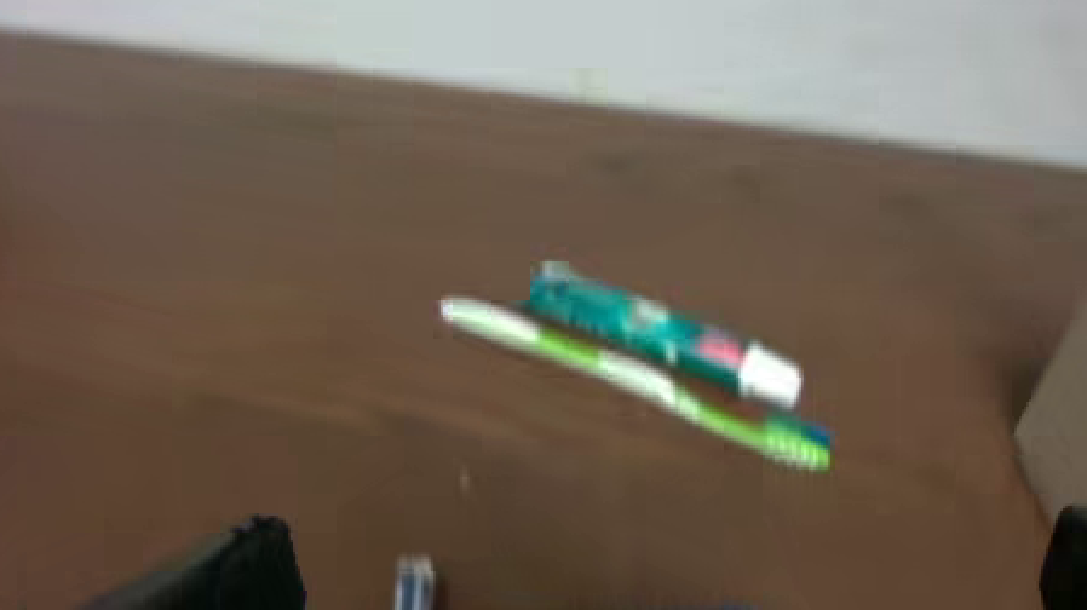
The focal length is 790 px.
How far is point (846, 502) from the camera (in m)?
0.311
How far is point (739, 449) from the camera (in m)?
0.328
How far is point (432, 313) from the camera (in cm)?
37.6
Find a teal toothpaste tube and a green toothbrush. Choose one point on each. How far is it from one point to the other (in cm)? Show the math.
Teal toothpaste tube: at (589, 306), depth ≈ 37.6 cm
Green toothbrush: at (783, 439), depth ≈ 32.7 cm
Gap in the image plane ≈ 10.0 cm
Depth gap = 37.6 - 32.7 = 4.9 cm
Total distance = sqrt(gap in the image plane^2 + depth gap^2) = sqrt(10.0^2 + 4.9^2) = 11.1 cm
